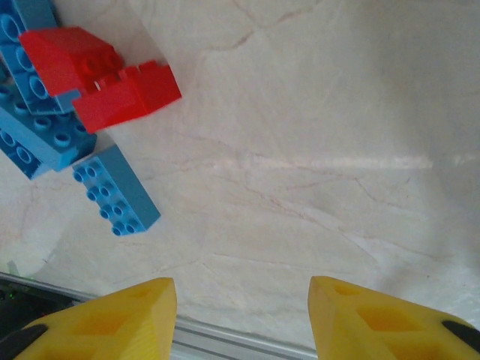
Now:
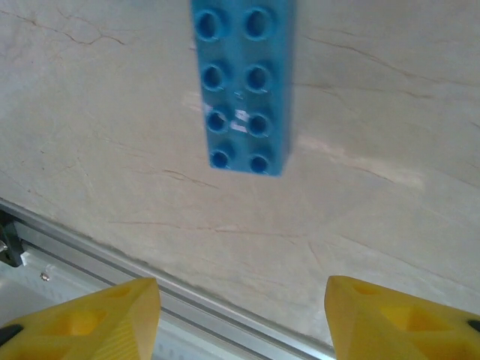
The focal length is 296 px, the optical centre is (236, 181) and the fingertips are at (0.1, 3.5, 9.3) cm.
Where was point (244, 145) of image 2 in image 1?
[123, 221]
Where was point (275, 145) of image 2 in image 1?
[133, 216]
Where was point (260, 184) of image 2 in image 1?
[160, 235]
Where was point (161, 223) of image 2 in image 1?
[135, 275]
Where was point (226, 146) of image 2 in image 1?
[117, 224]
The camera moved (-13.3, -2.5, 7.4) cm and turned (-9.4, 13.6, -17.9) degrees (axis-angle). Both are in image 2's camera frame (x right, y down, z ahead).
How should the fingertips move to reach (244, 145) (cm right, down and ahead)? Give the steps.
In image 1: (123, 221)
Lens distortion: small
Corrected for the turn = (123, 221) rotated by (9.4, -13.6, 17.9) degrees = (33, 121)
Disparity in x = 33 − 244 = -211 px
Pixels from centre = 33 − 236 = -203 px
Depth = (focal length × move right − pixels from centre × move ahead) / disparity = (296 × (-13.3) − (-203) × 7.4) / (-211) = (-3936.8 − (-1502.2)) / (-211) = -2434.6 / (-211) = 11.5 cm
Right of the camera = (x − centre x) × depth / focal length = (244 − 236) × 11.5 / 296 = 0.3 cm
Down from the camera = (y − centre y) × depth / focal length = (145 − 181) × 11.5 / 296 = -1.4 cm
Offset = (right, down, depth) − fingertips = (0.3, -1.4, 11.5) − (0.1, 3.5, 9.3) = (0.2, -4.9, 2.2) cm
Between the fingers? no
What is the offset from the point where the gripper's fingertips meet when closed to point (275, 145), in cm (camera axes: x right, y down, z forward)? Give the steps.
In image 1: (133, 216)
Lens distortion: small
Corrected for the turn = (133, 216) rotated by (9.4, -13.6, 17.9) degrees = (47, 120)
Disparity in x = 47 − 275 = -228 px
Pixels from centre = 47 − 236 = -189 px
Depth = (focal length × move right − pixels from centre × move ahead) / disparity = (296 × (-13.3) − (-189) × 7.4) / (-228) = (-3936.8 − (-1398.6)) / (-228) = -2538.2 / (-228) = 11.1 cm
Right of the camera = (x − centre x) × depth / focal length = (275 − 236) × 11.1 / 296 = 1.5 cm
Down from the camera = (y − centre y) × depth / focal length = (145 − 181) × 11.1 / 296 = -1.3 cm
Offset = (right, down, depth) − fingertips = (1.5, -1.3, 11.1) − (0.1, 3.5, 9.3) = (1.4, -4.8, 1.8) cm
Between the fingers? no
